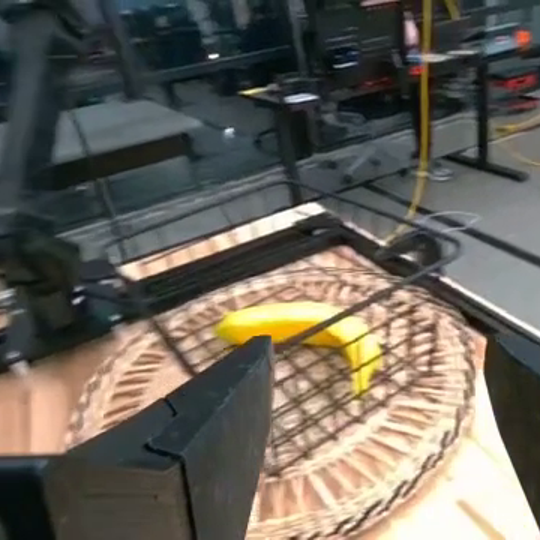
What distance lies between the yellow banana at 279,321 and the tips of the gripper (m)? Return JSON.
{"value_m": 0.373}
